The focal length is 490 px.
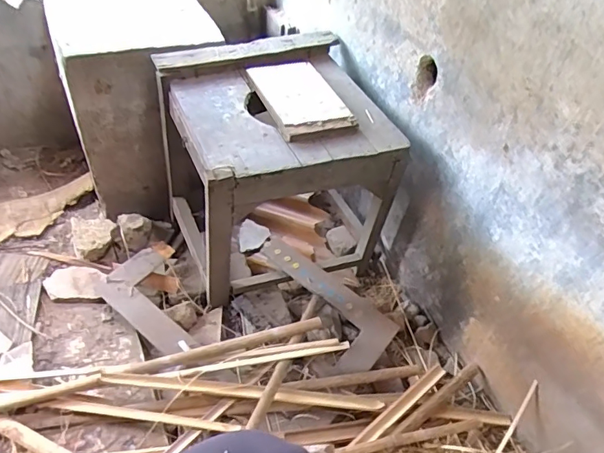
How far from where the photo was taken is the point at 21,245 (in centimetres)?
120.1

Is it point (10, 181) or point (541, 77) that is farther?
point (10, 181)

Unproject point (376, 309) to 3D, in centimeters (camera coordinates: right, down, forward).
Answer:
(17.5, 19.5, 114.9)

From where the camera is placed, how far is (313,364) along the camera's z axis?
1.027m

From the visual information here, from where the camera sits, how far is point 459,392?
105.7cm

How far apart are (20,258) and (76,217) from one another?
162 mm

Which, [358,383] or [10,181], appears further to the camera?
[10,181]

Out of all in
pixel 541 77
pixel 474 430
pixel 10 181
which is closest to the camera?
pixel 541 77

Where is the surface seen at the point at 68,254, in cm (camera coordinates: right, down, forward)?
(-56.6, 6.8, 118.0)

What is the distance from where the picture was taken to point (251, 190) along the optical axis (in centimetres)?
89.5

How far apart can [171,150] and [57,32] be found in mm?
452

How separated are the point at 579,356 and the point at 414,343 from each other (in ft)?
1.240

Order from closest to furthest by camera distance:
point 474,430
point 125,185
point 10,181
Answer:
point 474,430 < point 125,185 < point 10,181

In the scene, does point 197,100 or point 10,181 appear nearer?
point 197,100

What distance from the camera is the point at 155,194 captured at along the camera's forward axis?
129.4cm

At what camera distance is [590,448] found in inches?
33.03

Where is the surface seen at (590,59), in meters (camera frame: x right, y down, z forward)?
(0.397, -0.230, 0.670)

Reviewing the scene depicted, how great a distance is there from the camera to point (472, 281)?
39.32 inches

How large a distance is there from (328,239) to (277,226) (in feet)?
0.481

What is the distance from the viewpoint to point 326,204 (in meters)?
1.463

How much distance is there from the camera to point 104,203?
1281 millimetres

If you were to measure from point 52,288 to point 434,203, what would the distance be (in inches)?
34.62

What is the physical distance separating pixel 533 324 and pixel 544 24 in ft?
1.672
